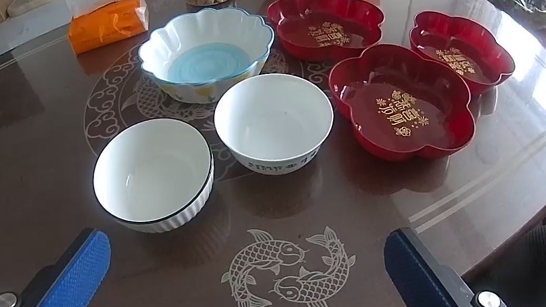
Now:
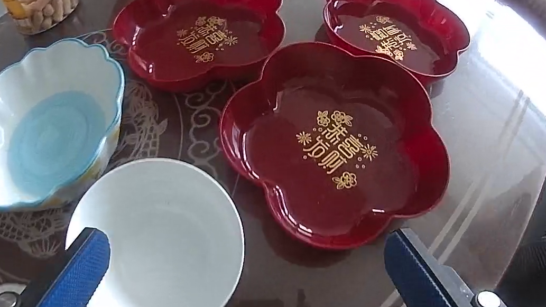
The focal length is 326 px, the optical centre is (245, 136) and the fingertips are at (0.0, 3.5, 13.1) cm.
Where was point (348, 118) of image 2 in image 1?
[413, 98]
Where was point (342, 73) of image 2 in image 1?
[414, 70]
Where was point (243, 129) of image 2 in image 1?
[343, 86]
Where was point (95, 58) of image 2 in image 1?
[253, 23]
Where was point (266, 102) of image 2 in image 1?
[361, 76]
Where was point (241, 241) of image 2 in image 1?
[331, 122]
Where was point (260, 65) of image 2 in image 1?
[360, 51]
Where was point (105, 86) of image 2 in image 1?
[257, 43]
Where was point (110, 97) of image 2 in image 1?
[260, 48]
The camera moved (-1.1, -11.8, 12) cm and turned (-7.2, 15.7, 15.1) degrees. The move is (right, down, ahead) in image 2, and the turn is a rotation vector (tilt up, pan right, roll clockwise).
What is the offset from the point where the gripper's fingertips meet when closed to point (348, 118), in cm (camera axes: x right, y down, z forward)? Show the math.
Same point in image 1: (413, 98)
Lens distortion: too large to triangulate
Depth by eye ~ 27.6 cm
Right of the camera ~ 9.0 cm
Down from the camera ~ -1.6 cm
Offset = (right, down, depth) - fingertips = (9.0, -1.6, 27.6) - (0.0, 3.5, 13.1) = (9.0, -5.1, 14.5) cm
Between the fingers? no
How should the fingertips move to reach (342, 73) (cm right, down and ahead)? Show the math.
Same point in image 1: (414, 70)
Lens distortion: too large to triangulate
Depth by eye ~ 28.1 cm
Right of the camera ~ 8.7 cm
Down from the camera ~ -5.7 cm
Offset = (right, down, depth) - fingertips = (8.7, -5.7, 28.1) - (0.0, 3.5, 13.1) = (8.7, -9.2, 15.0) cm
Between the fingers? no
